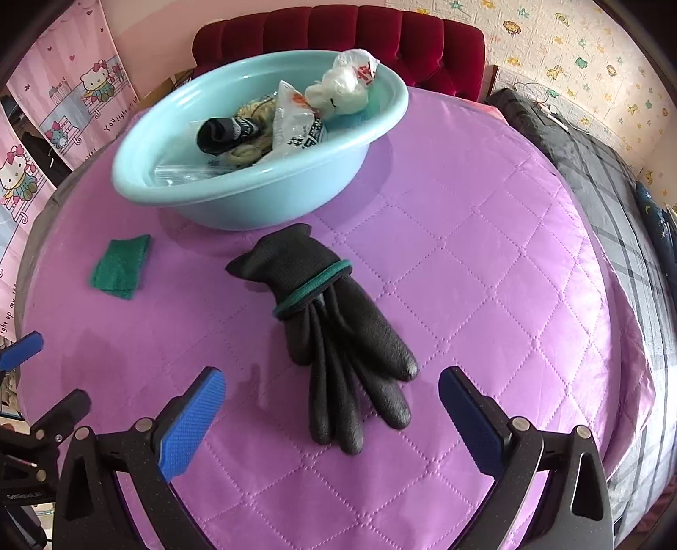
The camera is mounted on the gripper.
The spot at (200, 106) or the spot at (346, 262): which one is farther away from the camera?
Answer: the spot at (200, 106)
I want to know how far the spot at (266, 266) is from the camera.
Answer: 6.1 inches
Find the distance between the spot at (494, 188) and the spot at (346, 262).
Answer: 7.7 inches
